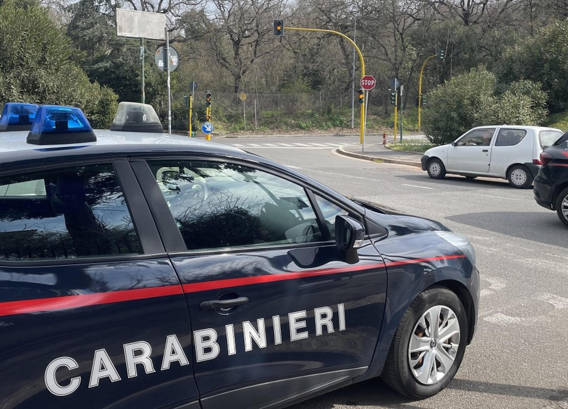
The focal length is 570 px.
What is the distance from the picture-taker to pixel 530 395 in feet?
11.9

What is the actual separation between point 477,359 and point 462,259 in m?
0.95

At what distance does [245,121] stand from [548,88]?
2663 cm

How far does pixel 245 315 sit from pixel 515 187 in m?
13.6

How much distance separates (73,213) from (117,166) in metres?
0.28

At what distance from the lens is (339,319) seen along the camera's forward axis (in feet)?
9.87

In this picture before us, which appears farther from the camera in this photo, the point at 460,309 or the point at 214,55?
the point at 214,55

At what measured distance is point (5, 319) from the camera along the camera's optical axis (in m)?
2.07

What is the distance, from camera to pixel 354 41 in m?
49.4

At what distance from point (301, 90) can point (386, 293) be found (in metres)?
49.6

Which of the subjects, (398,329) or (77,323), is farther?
(398,329)

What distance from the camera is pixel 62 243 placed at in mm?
2385

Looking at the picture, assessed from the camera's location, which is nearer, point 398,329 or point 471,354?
point 398,329

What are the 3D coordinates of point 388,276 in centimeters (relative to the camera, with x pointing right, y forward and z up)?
(58, 319, -40)

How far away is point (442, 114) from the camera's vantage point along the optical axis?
23234 mm

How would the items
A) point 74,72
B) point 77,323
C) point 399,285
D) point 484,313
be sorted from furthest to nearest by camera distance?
point 74,72 → point 484,313 → point 399,285 → point 77,323

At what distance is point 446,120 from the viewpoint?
23219mm

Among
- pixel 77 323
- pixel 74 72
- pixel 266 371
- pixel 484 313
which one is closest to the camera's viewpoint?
pixel 77 323

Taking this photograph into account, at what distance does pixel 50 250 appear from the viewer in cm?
234

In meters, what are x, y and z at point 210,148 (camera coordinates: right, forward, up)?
(-0.38, 2.92, 0.28)

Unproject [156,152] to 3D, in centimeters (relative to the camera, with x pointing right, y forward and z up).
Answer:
(-60, 271, 25)

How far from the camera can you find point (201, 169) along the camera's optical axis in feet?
9.50

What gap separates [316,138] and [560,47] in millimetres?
18704
